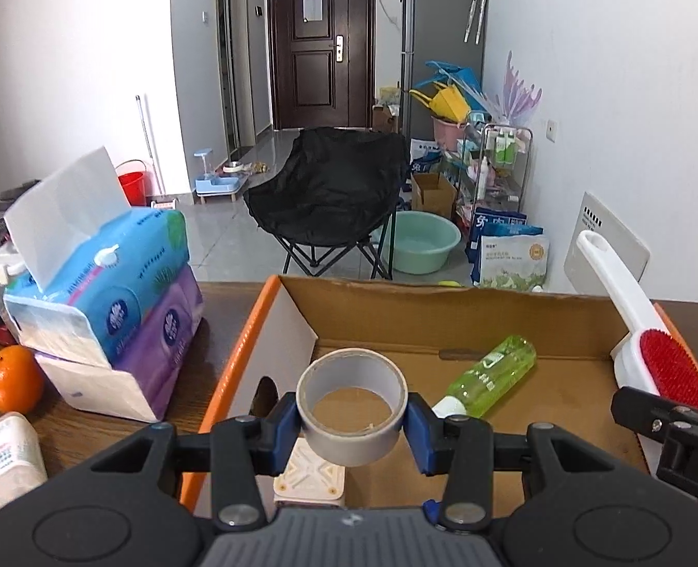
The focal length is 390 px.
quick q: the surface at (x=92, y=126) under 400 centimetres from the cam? yep
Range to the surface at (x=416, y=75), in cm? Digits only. 237.3
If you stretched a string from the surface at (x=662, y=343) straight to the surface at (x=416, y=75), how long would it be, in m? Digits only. 2.683
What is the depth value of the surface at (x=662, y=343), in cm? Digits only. 14.8
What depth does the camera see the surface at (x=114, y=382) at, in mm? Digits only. 226
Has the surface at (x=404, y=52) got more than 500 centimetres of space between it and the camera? nope
